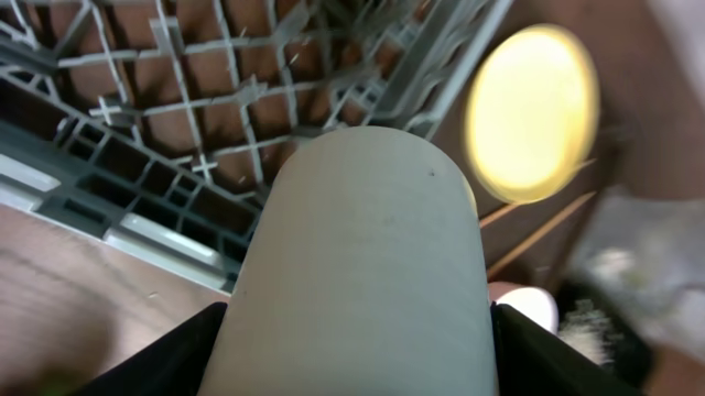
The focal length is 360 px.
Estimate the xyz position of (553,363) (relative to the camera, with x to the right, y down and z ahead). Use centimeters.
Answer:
(3.6, 3.0, 6.5)

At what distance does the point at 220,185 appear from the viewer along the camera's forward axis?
0.28 m

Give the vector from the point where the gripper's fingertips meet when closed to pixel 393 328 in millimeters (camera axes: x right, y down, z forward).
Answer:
(8, -10, -29)

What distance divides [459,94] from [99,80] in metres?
0.31

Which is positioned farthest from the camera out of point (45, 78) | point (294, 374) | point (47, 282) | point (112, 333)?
point (112, 333)

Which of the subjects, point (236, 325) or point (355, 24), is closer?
point (236, 325)

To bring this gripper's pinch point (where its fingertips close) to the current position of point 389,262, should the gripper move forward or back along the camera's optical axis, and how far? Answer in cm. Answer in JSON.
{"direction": "back", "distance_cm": 2.0}

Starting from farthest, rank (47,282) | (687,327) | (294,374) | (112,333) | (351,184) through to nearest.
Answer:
(687,327), (112,333), (47,282), (351,184), (294,374)

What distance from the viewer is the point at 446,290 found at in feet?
0.25

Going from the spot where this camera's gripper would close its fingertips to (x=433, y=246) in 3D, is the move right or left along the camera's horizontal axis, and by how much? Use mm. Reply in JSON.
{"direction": "right", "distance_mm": 19}

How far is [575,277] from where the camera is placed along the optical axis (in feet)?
1.59

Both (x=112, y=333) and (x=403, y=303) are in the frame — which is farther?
(x=112, y=333)

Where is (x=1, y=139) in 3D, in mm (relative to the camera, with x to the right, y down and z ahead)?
(-196, -33, 197)

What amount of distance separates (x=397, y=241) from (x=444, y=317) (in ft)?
0.06

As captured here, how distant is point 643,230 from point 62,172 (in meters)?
0.68

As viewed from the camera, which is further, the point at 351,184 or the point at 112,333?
the point at 112,333

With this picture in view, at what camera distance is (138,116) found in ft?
0.81

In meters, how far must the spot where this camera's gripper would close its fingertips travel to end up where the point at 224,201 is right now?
0.21

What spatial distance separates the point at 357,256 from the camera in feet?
0.25

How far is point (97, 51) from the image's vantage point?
23.4 centimetres

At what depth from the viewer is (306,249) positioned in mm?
79

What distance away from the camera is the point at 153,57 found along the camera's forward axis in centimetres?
24.5

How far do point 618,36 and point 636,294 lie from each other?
0.37 metres

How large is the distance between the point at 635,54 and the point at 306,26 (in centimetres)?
45.0

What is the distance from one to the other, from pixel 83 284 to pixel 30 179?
0.11 meters

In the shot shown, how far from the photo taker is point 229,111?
0.27 meters

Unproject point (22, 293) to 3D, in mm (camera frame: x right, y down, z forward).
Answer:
(-235, 67, 251)
